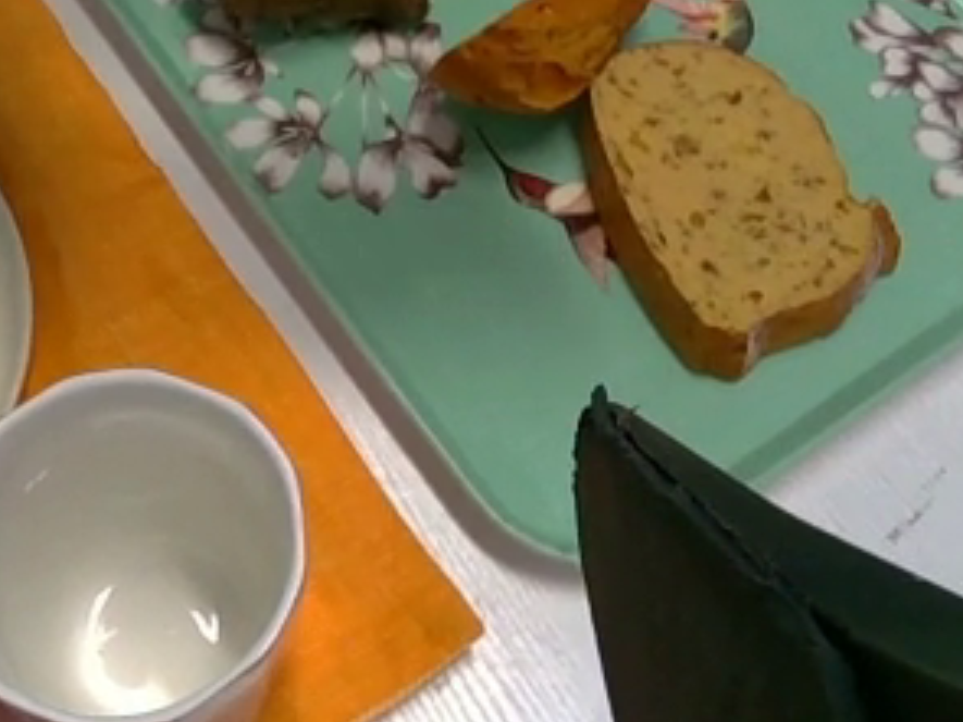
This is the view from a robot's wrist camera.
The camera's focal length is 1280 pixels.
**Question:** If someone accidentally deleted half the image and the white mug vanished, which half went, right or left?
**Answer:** Left.

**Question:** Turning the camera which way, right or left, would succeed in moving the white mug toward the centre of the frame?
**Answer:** Left.

